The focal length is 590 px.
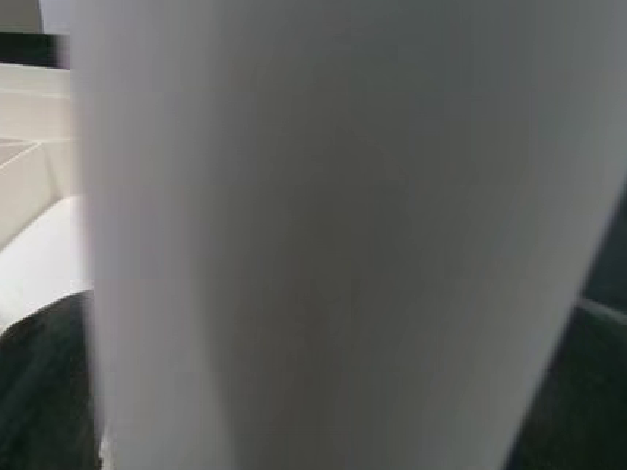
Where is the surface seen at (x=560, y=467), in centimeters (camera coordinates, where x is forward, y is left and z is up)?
(7.6, -3.1, -2.9)

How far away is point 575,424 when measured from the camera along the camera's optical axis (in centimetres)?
7.4

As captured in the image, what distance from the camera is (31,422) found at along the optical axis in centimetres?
6.0

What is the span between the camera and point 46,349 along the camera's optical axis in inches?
2.68

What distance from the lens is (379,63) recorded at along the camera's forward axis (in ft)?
0.16

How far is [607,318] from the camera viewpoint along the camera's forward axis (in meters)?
0.08

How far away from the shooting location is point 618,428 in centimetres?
6.9

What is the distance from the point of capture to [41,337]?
6.9 cm

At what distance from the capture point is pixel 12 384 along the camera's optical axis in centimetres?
6.2

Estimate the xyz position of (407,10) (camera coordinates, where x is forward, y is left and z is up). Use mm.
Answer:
(48, -7, 18)

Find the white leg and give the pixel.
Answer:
(358,240)
